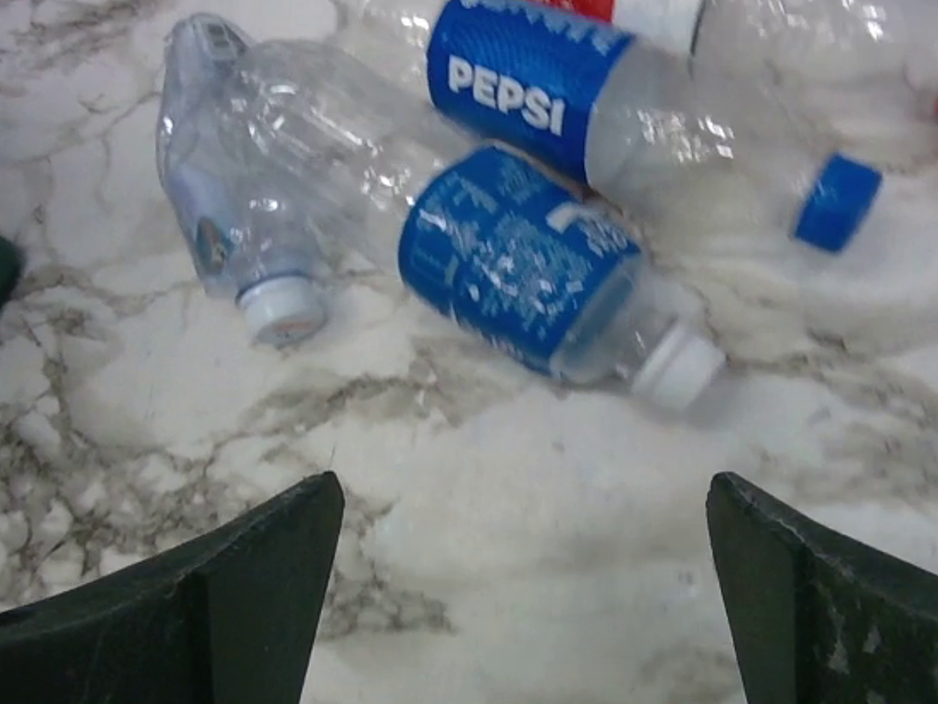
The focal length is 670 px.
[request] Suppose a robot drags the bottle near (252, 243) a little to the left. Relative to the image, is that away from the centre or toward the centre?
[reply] away from the centre
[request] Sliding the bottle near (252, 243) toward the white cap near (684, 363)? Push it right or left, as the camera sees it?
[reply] right
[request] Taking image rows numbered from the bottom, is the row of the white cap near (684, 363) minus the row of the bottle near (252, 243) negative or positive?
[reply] negative
